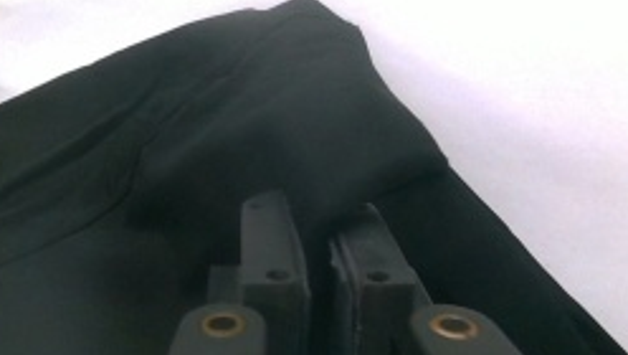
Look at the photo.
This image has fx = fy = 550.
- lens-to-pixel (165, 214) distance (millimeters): 187
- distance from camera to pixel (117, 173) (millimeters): 209
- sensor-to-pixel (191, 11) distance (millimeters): 277
